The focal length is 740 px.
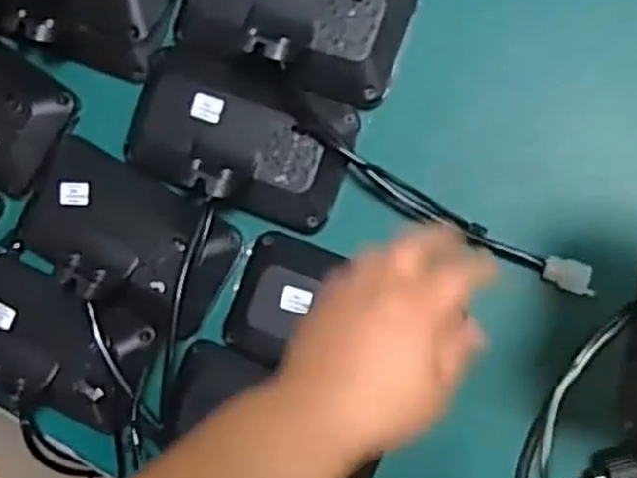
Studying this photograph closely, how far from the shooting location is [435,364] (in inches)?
14.56

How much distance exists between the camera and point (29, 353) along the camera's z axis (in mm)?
552

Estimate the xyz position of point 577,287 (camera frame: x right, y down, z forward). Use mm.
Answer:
(176, 35, 502)

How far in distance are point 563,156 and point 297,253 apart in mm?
200

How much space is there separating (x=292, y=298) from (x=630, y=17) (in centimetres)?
29.9

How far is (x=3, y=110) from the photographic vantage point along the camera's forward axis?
0.573 m

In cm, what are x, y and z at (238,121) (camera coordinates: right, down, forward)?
(-5.6, -7.9, 53.1)

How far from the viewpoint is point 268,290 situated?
0.515 metres

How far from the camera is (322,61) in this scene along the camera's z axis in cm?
52.3

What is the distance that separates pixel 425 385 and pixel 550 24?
0.299m

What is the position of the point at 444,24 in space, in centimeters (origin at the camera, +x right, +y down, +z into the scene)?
(8.9, -14.6, 54.2)

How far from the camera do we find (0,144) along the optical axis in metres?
0.573

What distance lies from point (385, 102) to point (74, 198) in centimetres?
23.2

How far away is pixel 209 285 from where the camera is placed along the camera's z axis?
0.541 meters

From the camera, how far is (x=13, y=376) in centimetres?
53.8

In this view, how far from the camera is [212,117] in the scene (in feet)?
1.751
